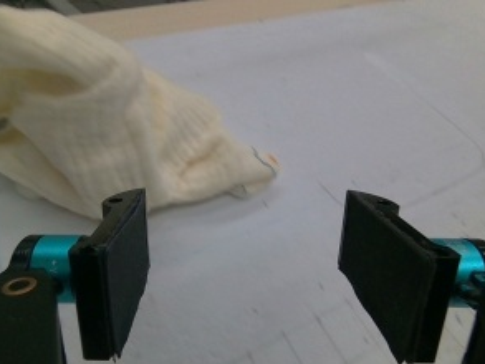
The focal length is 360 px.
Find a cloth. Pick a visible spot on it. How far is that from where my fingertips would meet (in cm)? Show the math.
Where the fingertips would meet: at (241, 222), depth ≈ 11.4 cm
Cloth: at (106, 131), depth ≈ 16.5 cm
Forward = object depth - fingertip depth = 16.5 - 11.4 = 5.1 cm
Right of the fingertips ≈ -5.7 cm
Down from the fingertips ≈ -3.8 cm
Distance = √(forward² + right² + down²) = √(5.1² + (-5.7)² + (-3.8)²) = 8.5 cm
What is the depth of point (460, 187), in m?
0.24
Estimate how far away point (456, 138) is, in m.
0.28
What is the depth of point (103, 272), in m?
0.07
